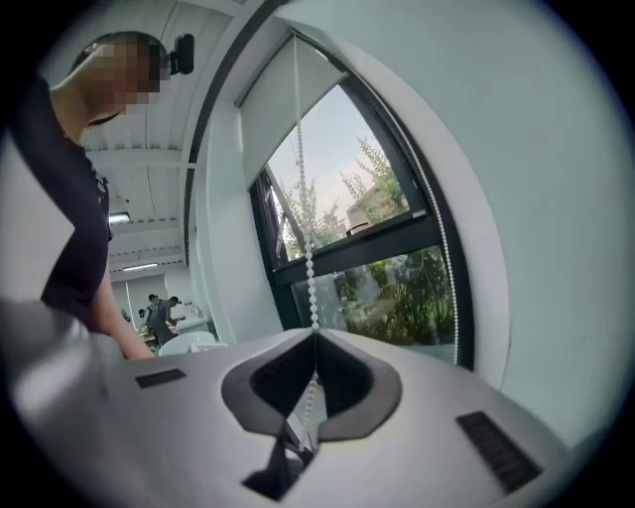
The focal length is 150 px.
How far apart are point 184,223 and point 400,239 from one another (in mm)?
3945

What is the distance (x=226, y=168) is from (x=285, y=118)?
45.0 centimetres

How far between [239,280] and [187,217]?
123.40 inches

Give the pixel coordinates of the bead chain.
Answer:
(309,261)

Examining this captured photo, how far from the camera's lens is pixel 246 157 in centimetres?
79.0

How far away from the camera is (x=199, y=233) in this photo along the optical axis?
129.5 cm

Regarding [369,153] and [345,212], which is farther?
[345,212]

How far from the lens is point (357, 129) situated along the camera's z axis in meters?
0.519

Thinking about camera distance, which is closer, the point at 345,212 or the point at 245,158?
the point at 345,212

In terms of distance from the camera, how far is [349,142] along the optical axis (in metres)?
0.562

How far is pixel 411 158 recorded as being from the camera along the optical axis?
0.897 feet

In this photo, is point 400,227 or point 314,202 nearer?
point 400,227

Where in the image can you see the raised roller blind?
[266,110]

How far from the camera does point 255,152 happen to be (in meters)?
0.722

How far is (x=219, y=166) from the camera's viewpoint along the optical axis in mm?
699

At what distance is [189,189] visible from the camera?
1820 millimetres

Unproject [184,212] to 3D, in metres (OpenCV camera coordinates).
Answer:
(-2.666, -0.834, 2.280)

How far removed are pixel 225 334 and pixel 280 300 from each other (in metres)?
0.933

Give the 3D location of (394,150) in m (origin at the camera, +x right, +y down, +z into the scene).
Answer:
(0.196, -0.275, 0.320)
